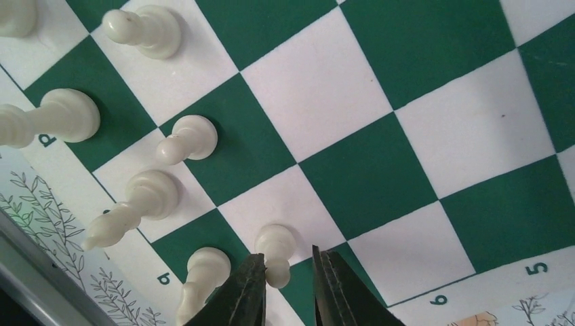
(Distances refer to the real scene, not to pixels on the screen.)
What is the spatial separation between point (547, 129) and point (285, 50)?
0.285 ft

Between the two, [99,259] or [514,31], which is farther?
[99,259]

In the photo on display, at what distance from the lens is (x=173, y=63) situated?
9.8 cm

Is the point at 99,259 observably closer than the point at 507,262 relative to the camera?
No

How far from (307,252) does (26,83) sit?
0.122 m

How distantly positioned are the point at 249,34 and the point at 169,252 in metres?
0.094

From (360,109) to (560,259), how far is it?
94 millimetres

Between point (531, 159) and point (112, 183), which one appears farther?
point (112, 183)

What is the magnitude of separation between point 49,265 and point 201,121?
12.9 centimetres

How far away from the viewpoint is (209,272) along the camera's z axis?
113 millimetres

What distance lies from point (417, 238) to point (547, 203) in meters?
0.044

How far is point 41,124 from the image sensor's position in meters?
0.090

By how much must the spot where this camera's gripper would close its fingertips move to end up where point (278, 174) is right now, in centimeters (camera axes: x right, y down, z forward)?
(-0.6, -3.1, 1.2)

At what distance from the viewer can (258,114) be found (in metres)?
0.101

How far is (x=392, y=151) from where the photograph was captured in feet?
0.327

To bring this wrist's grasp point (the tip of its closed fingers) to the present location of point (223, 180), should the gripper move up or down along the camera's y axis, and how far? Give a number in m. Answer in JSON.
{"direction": "up", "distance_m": 0.028}

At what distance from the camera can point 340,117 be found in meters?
0.098

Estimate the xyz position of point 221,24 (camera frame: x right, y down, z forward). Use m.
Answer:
(-0.021, -0.045, 0.092)

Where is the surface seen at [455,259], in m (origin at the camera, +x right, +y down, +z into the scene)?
(0.064, 0.036, 0.111)

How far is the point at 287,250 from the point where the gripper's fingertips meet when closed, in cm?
1.8

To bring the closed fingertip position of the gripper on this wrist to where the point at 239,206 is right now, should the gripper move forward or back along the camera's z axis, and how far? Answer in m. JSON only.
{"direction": "forward", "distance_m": 0.018}

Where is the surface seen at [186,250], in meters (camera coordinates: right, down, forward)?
(-0.043, 0.036, 0.123)

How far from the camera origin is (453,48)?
8.7 centimetres

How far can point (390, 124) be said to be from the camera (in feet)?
0.318

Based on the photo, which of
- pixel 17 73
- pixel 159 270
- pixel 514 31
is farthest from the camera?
pixel 159 270

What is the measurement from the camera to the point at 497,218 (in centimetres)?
10.3

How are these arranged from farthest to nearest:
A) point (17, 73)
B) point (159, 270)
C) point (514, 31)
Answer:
point (159, 270) → point (17, 73) → point (514, 31)
